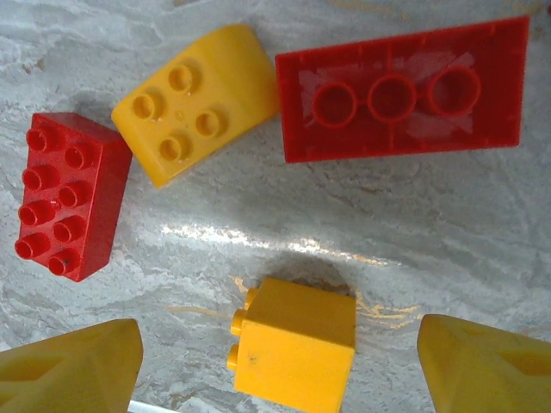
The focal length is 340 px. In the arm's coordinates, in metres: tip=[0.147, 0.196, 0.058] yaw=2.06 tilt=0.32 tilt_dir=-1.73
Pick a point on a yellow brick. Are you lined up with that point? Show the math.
Yellow brick: at (294, 342)
Where the gripper would land: (308, 266)
Error right in the image ≈ 0.001 m
Error up in the image ≈ -0.014 m
Image right, in the arm's axes = (cos(yaw), sin(yaw)) = (cos(2.06), sin(2.06)) = (-0.470, 0.883)
Image up, in the arm's axes = (-sin(yaw), cos(yaw)) = (-0.883, -0.470)
Move = error right * image right + error up * image up = 0.001 * (-0.470, 0.883) + (-0.014) * (-0.883, -0.470) = (0.012, 0.007) m
New position = tip + move = (0.147, 0.196) + (0.012, 0.007) = (0.159, 0.203) m
Length of the move = sqrt(0.012^2 + 0.007^2) = 0.014 m
Lined up (within 0.02 m)? 0.014 < 0.02, so yes
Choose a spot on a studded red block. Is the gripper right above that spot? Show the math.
Studded red block: at (73, 206)
Where the gripper would land: (308, 266)
Error right in the image ≈ -0.086 m
Error up in the image ≈ 0.028 m
Image right, in the arm's axes = (cos(yaw), sin(yaw)) = (cos(2.06), sin(2.06)) = (-0.470, 0.883)
Image up, in the arm's axes = (-sin(yaw), cos(yaw)) = (-0.883, -0.470)
Move = error right * image right + error up * image up = -0.086 * (-0.470, 0.883) + 0.028 * (-0.883, -0.470) = (0.016, -0.089) m
New position = tip + move = (0.147, 0.196) + (0.016, -0.089) = (0.163, 0.107) m
Length of the move = sqrt(0.016^2 + (-0.089)^2) = 0.090 m
Lined up (within 0.02 m)? 0.090 >= 0.02, so no
